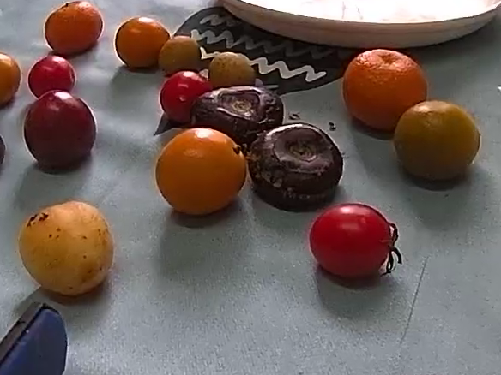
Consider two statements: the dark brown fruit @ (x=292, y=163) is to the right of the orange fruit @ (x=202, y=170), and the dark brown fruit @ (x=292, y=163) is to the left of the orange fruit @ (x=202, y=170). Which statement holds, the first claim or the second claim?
the first claim
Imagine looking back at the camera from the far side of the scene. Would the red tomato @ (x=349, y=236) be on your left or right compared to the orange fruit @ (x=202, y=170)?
left
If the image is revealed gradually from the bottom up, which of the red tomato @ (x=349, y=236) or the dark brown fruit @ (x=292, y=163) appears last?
the dark brown fruit
